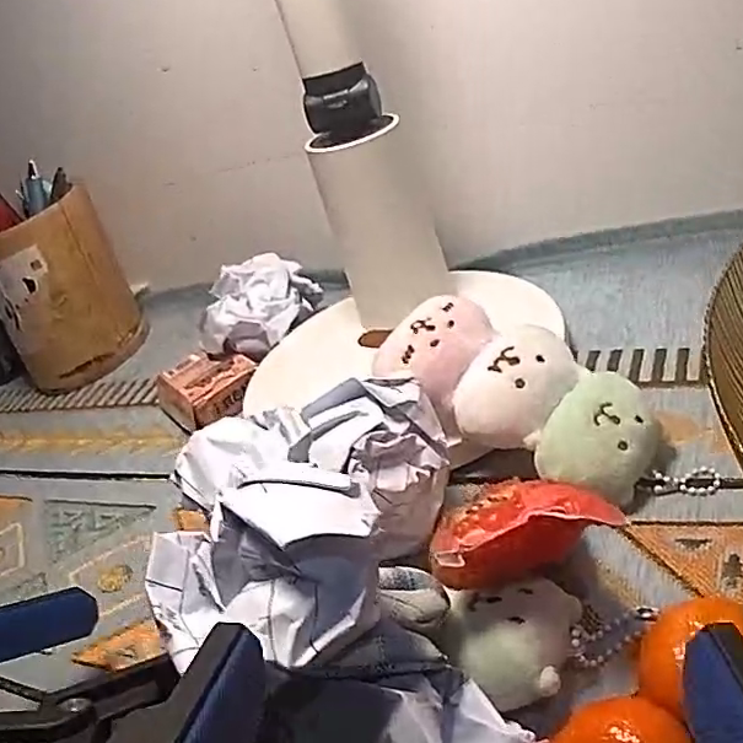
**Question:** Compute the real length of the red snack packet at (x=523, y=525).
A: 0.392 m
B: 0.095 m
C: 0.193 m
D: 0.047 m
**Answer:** D

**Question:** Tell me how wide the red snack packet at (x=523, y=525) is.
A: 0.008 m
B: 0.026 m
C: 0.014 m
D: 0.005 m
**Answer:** B

